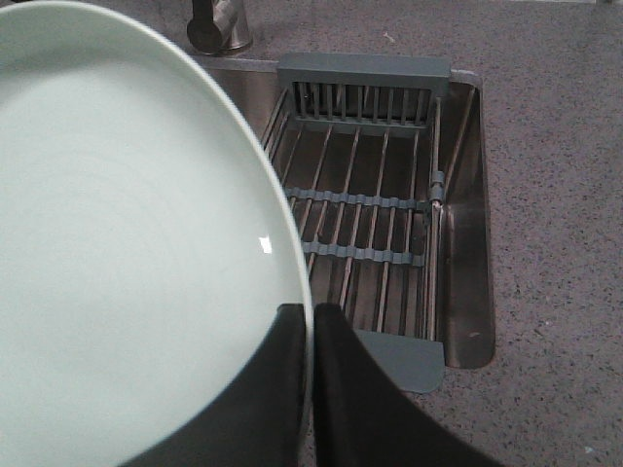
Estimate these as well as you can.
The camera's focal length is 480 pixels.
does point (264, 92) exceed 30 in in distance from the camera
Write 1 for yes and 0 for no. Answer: 0
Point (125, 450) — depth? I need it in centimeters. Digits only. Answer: 15.2
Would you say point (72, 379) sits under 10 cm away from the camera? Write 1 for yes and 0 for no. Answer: 0
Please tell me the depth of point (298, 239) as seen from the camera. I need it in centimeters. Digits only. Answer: 12.6
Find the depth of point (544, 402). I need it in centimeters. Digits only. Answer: 28.3
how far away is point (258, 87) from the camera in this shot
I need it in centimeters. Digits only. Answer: 59.3
